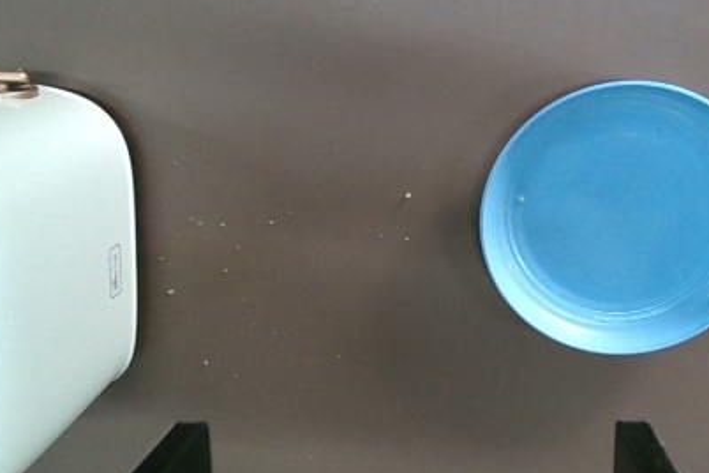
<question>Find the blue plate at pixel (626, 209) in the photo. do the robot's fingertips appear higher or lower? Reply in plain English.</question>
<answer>The robot's fingertips are lower in the photo.</answer>
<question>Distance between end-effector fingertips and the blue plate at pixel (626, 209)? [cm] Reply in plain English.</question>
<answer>Right now, the blue plate is 34.5 cm from the gripper tips.</answer>
